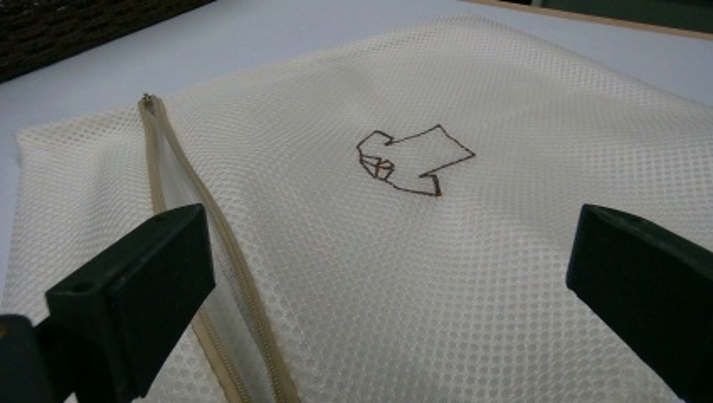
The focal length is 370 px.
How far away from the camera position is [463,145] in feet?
0.712

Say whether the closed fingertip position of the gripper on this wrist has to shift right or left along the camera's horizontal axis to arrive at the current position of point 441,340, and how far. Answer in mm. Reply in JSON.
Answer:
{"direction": "right", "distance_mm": 24}

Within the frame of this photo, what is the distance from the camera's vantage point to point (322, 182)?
196 mm

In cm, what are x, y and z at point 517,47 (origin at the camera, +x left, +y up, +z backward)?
(-13.0, 12.4, -29.3)

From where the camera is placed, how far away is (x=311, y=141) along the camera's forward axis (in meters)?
0.215

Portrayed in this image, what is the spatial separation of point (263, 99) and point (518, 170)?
168 millimetres

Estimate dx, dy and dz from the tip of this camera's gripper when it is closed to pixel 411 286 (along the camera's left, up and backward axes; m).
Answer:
(-0.015, -0.030, -0.044)

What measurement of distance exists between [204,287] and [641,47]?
39.9cm

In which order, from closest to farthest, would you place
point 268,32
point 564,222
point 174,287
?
1. point 174,287
2. point 564,222
3. point 268,32

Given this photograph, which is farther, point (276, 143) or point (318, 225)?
point (276, 143)

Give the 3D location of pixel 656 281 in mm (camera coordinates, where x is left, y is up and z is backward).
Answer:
(-58, -16, -70)

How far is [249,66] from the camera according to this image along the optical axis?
299 millimetres

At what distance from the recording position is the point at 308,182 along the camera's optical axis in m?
0.195

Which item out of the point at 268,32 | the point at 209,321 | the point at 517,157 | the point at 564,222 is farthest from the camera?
the point at 268,32

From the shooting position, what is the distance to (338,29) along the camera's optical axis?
34.7cm

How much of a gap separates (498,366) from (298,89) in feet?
0.690

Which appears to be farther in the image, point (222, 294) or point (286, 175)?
point (286, 175)

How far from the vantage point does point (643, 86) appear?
254 mm

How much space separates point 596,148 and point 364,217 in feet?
0.474

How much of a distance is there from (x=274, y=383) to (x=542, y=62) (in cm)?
28.4

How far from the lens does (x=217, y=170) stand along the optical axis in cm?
19.1

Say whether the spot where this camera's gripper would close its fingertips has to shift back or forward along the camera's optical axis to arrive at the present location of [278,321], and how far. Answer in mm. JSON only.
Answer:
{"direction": "forward", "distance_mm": 28}

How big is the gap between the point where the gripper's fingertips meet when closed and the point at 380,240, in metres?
0.062

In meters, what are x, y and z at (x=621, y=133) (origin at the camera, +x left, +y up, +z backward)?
(-0.161, 0.041, -0.220)

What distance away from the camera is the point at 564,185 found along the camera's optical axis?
0.191m

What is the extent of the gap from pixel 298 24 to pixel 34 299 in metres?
0.308
